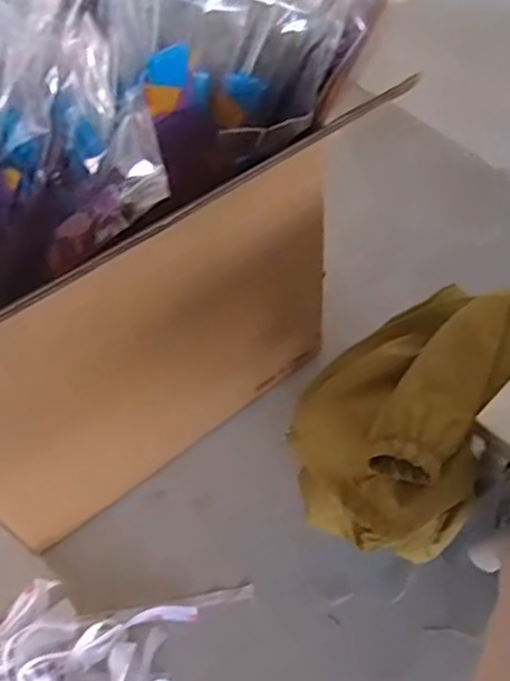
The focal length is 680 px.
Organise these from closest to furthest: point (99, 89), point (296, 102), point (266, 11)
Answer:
point (99, 89), point (266, 11), point (296, 102)

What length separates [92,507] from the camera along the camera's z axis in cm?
107.9

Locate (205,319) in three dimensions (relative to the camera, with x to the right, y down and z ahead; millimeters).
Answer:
(-74, -31, 1062)

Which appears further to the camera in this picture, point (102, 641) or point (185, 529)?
point (185, 529)

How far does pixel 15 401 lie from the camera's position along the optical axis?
95.8 cm

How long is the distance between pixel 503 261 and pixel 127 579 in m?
1.06

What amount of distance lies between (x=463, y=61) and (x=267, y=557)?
3.377 ft

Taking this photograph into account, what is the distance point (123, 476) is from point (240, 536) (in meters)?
0.21

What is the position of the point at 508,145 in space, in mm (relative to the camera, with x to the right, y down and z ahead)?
(523, -402, 1389)

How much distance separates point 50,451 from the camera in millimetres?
1017

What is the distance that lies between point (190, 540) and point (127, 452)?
0.560 feet

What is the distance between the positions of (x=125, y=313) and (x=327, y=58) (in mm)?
479

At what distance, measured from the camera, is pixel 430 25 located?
137.1cm

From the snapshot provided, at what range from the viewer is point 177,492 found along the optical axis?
43.99 inches

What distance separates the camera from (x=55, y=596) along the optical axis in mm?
1022

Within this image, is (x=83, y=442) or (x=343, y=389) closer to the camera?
(x=343, y=389)

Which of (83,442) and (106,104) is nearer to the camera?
(106,104)

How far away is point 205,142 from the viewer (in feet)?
2.50

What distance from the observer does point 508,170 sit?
142.1 centimetres

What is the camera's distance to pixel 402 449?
2.276 feet

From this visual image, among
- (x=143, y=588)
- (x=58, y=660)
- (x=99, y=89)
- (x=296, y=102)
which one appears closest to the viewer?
(x=99, y=89)

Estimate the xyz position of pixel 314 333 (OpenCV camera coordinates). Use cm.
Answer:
(10.2, -1.2, 116.1)

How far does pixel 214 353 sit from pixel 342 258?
34.7cm
